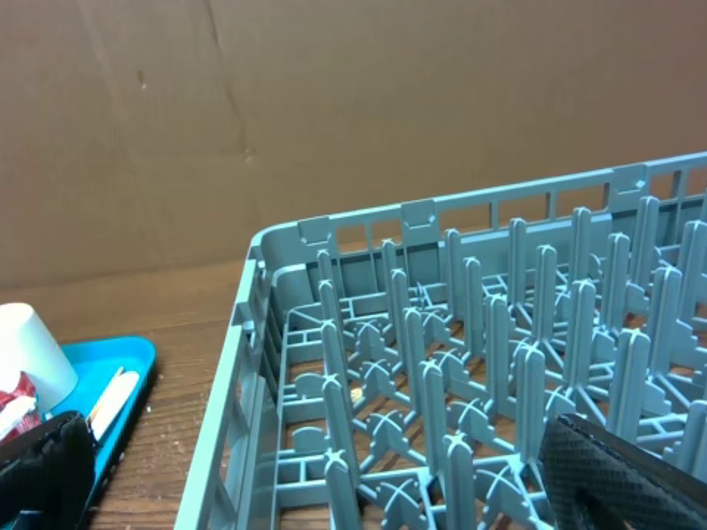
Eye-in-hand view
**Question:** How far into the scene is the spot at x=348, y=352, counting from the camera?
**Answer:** 16.3in.

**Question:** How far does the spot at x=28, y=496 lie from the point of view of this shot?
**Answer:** 2.8in.

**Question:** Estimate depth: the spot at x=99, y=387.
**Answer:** 16.2in.

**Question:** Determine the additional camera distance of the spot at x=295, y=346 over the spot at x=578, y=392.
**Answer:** 3.4in.

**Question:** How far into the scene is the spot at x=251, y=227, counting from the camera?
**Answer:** 24.4in.

